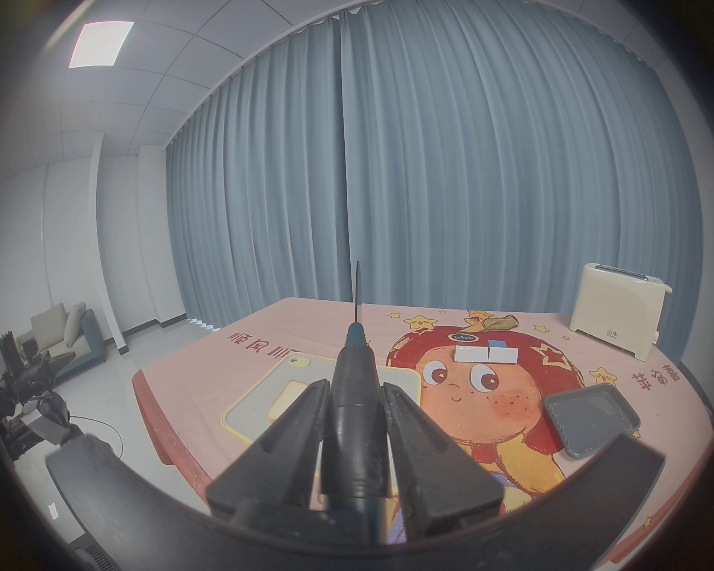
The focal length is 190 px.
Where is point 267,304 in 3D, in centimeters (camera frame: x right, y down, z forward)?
(-77.3, 15.8, 156.5)

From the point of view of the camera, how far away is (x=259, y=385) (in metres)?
0.281

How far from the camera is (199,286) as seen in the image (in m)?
1.999

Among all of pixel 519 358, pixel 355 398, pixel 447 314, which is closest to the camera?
pixel 355 398

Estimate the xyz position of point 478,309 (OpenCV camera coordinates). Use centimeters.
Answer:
(64.5, 12.7, 93.2)

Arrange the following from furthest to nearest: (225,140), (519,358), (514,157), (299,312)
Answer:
(225,140), (514,157), (299,312), (519,358)

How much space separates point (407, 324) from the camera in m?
0.471

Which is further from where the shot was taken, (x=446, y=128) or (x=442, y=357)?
(x=446, y=128)

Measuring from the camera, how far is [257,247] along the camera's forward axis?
1.451 metres

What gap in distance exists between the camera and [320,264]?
122.5 cm

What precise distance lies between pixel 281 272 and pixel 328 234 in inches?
21.00

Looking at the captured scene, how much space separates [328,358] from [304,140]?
126.7cm

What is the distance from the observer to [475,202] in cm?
81.2

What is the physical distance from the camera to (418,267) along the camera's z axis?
3.385 ft

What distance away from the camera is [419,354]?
34.7 cm

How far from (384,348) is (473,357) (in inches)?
6.66

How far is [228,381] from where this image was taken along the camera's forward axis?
28.9cm

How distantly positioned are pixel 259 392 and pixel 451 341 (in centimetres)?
37.7

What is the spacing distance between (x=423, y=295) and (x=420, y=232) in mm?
343

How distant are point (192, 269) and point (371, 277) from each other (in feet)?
7.581

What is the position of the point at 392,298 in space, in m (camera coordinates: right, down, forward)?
(0.204, 0.070, 1.107)

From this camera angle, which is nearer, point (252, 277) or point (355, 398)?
point (355, 398)
